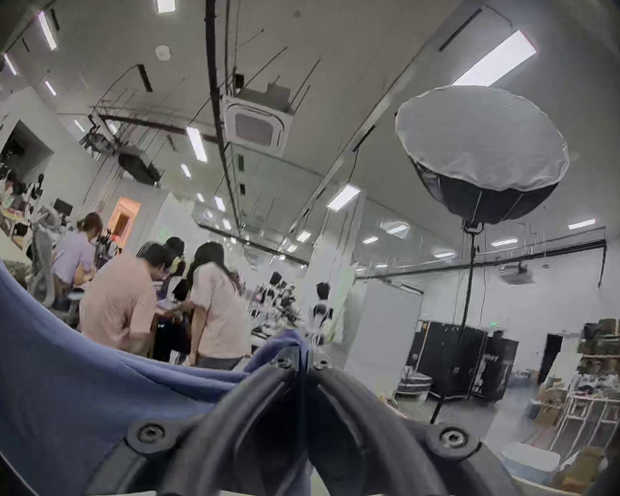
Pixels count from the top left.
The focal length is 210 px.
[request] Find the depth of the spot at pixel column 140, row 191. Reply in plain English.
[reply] Seen from the camera, the spot at pixel column 140, row 191 lies at a depth of 4.87m.
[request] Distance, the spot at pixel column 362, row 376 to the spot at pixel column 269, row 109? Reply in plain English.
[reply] Going straight from the spot at pixel column 362, row 376 to the spot at pixel column 269, row 109 covers 3.90m.
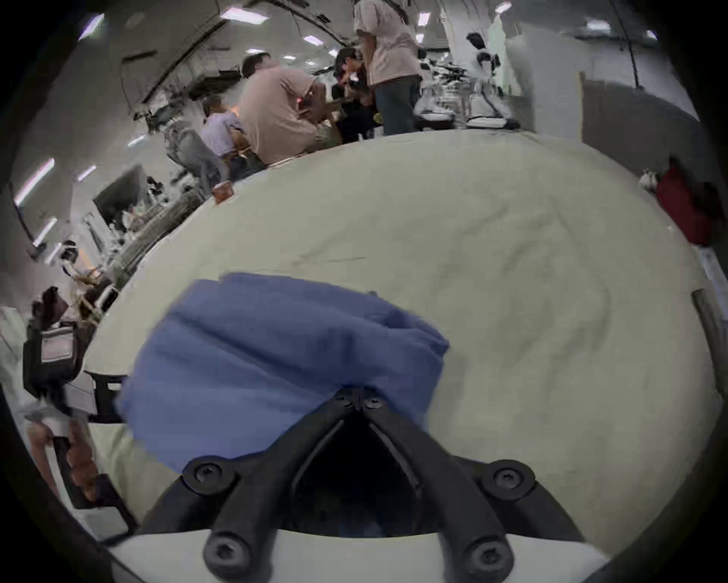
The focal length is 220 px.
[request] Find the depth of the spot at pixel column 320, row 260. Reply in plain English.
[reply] Seen from the camera, the spot at pixel column 320, row 260 lies at a depth of 0.22m.
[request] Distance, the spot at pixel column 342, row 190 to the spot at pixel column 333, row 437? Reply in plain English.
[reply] Going straight from the spot at pixel column 342, row 190 to the spot at pixel column 333, row 437 covers 0.36m.
